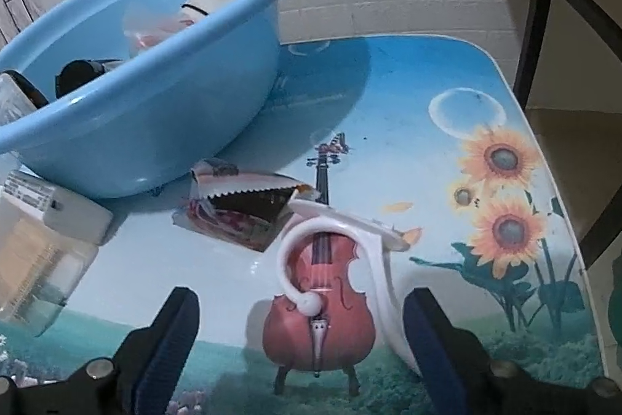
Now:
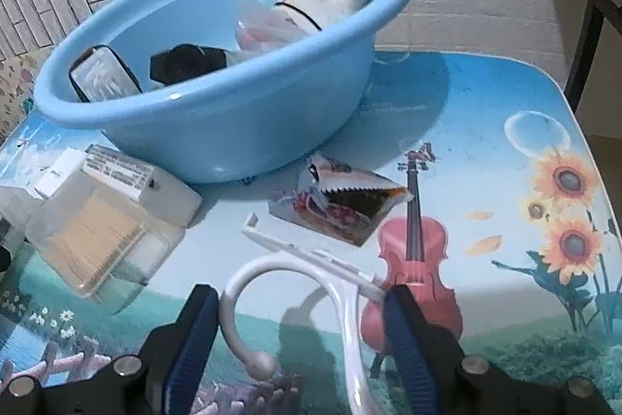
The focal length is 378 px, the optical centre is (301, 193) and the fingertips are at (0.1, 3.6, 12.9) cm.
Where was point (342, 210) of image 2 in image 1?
[234, 216]
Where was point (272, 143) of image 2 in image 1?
[171, 150]
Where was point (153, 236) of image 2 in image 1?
[69, 255]
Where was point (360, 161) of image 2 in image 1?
[265, 160]
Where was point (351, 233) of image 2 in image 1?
[248, 238]
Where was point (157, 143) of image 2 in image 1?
[60, 162]
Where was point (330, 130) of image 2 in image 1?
[234, 130]
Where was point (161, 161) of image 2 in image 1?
[66, 179]
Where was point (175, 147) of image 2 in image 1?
[77, 164]
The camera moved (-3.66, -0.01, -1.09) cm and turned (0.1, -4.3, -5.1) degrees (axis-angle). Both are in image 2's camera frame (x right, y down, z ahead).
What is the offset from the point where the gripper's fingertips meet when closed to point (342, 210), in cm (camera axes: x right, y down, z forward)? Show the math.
Same point in image 1: (234, 216)
Lens distortion: small
With the camera's turn undone = (234, 216) rotated by (-0.1, 4.3, 5.1) degrees = (261, 212)
Shift in x = 261 - 342 = -81 px
Pixels from centre = 261 - 301 = -40 px
Depth = (focal length × move right - pixels from centre × move ahead) / shift = (378 × (-3.66) - (-40) × (-1.09)) / (-81) = (-1383.48 - 43.6) / (-81) = -1427.08 / (-81) = 17.6 cm
Right of the camera = (x - centre x) × depth / focal length = (342 - 301) × 17.6 / 378 = 1.9 cm
Down from the camera = (y - centre y) × depth / focal length = (210 - 193) × 17.6 / 378 = 0.8 cm
From the fingertips = (right, down, depth) - fingertips = (1.9, 0.8, 17.6) - (0.1, 3.6, 12.9) = (1.8, -2.8, 4.7) cm
Between the fingers? no
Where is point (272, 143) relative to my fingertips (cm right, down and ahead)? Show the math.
Same point in image 1: (171, 150)
Lens distortion: too large to triangulate
Depth by eye ≈ 20.0 cm
Right of the camera = (x - centre x) × depth / focal length = (272 - 301) × 20.0 / 378 = -1.5 cm
Down from the camera = (y - centre y) × depth / focal length = (143 - 193) × 20.0 / 378 = -2.6 cm
From the fingertips = (right, down, depth) - fingertips = (-1.5, -2.6, 20.0) - (0.1, 3.6, 12.9) = (-1.6, -6.2, 7.1) cm
Between the fingers? no
